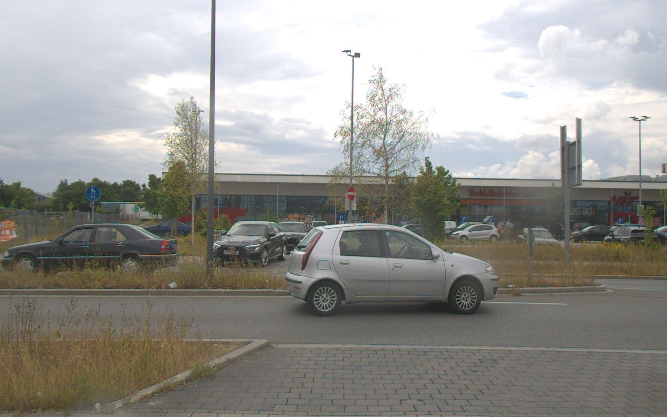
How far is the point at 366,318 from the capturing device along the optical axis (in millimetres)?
10078

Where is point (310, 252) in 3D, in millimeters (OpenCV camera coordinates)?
(-370, 695, 10275)

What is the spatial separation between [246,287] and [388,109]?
16558mm

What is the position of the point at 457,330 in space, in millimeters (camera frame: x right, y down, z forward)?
(1852, 1730, 9287)

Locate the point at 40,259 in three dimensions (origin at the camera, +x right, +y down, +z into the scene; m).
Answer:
(-7.66, 1.27, 16.31)

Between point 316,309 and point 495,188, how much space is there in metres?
67.4

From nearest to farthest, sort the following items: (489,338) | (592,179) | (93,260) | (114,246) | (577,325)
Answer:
(489,338), (577,325), (93,260), (114,246), (592,179)

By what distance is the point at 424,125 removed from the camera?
27.5 metres

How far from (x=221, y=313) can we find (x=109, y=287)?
145 inches

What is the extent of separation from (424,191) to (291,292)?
23.6 metres

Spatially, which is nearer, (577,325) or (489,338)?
(489,338)

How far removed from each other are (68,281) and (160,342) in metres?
6.90

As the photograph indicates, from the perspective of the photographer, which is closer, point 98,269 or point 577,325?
point 577,325

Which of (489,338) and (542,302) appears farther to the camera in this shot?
(542,302)

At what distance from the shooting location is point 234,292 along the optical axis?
12.5 meters

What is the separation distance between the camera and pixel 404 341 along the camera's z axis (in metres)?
8.40

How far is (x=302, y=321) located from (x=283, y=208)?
63.0 metres

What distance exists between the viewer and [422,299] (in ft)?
34.9

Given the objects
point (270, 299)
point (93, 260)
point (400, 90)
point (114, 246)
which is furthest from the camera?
point (400, 90)

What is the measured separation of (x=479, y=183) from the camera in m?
70.0

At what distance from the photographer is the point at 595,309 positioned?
11280 millimetres

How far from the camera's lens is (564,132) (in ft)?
70.6

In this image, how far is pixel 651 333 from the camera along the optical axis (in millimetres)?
9201
